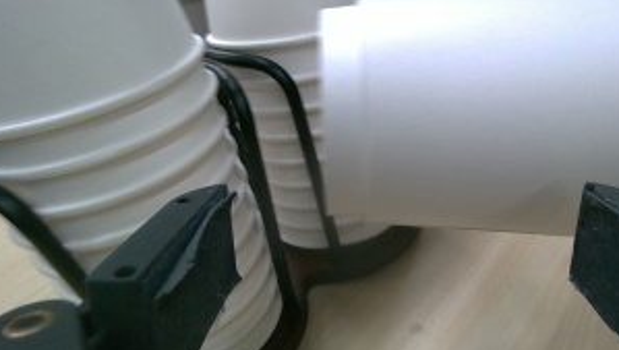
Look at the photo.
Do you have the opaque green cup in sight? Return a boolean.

false

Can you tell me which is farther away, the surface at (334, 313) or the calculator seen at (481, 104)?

not in frame

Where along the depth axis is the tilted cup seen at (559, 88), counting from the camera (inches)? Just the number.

4.2

